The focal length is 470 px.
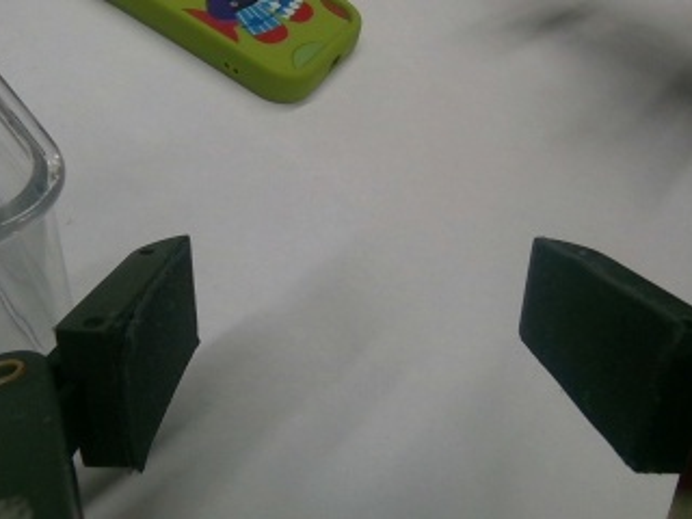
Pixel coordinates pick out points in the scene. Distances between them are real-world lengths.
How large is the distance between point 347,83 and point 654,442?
0.601 ft

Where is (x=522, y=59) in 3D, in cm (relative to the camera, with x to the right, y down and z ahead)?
(10.2, -11.7, 28.1)

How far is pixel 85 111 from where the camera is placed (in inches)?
6.04

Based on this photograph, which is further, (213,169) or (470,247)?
(470,247)

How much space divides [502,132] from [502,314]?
0.105 meters

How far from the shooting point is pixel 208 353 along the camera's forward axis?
0.126m

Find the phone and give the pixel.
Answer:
(271, 37)

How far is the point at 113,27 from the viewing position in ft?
0.592

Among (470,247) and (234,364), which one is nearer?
(234,364)

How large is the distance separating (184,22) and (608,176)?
0.212m

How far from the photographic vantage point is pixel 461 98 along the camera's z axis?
0.239 m

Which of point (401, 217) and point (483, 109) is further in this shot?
point (483, 109)

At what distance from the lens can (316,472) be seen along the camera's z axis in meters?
0.120

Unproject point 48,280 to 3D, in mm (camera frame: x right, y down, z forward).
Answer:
(-80, 6, 120)

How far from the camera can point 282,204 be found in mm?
162

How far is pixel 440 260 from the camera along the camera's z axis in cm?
17.5

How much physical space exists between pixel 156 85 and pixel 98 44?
0.029m

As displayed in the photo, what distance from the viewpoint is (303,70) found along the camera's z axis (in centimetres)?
18.9
